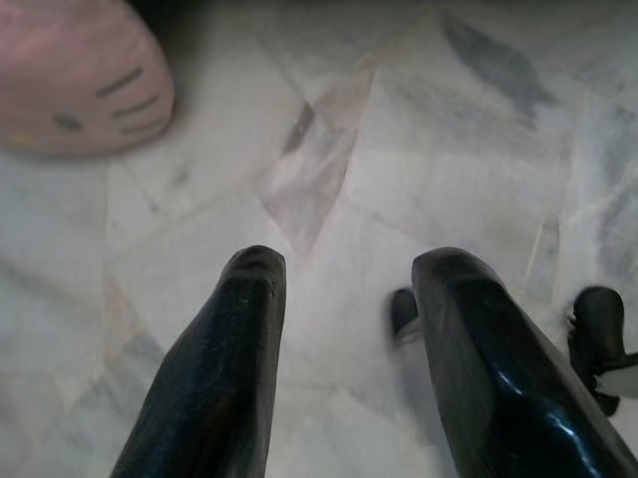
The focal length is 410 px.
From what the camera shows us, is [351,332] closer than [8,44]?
No

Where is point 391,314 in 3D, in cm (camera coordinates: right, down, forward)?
(10.9, 12.3, 64.3)

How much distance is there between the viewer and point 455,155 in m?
0.652

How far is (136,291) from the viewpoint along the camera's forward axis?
2.303 ft

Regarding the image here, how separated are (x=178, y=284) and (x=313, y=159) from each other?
0.313 m

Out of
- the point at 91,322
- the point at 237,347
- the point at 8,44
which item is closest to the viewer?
the point at 237,347

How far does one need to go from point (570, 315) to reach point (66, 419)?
0.868 m

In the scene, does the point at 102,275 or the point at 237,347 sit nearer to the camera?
the point at 237,347

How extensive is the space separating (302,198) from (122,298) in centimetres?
36.3

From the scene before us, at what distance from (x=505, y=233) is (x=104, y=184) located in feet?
2.282

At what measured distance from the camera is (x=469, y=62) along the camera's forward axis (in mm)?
667

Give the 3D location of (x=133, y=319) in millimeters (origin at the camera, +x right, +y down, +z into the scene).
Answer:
(-331, 144, 700)

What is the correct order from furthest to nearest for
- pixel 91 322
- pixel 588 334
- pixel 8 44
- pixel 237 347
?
pixel 91 322 → pixel 588 334 → pixel 8 44 → pixel 237 347

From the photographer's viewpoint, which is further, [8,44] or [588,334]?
[588,334]

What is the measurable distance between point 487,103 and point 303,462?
655mm

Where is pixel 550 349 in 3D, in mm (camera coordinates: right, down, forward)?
(35, 18, 62)

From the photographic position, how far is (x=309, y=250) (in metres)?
0.668

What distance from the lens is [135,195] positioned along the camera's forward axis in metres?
0.713

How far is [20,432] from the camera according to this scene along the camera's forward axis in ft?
2.400

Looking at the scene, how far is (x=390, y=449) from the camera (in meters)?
0.629

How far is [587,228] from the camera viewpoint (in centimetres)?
62.0

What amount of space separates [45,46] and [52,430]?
64.5 cm

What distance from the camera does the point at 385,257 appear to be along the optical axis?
65.3 cm
